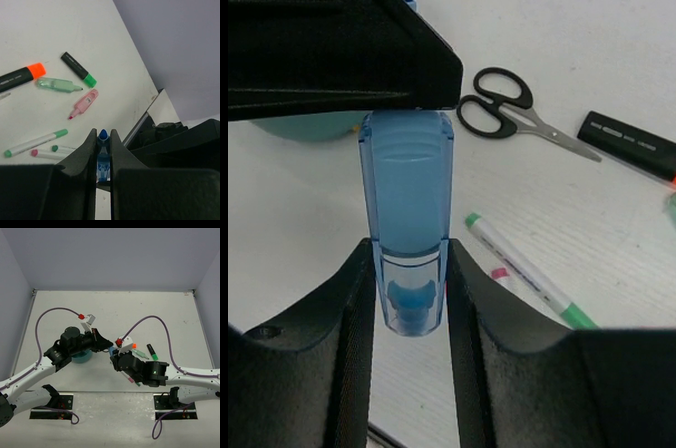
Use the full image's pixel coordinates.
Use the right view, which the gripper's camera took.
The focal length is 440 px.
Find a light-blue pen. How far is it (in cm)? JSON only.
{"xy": [404, 183], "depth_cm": 12.2}
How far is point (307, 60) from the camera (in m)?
0.100
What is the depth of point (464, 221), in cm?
33.2
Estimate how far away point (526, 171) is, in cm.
33.4
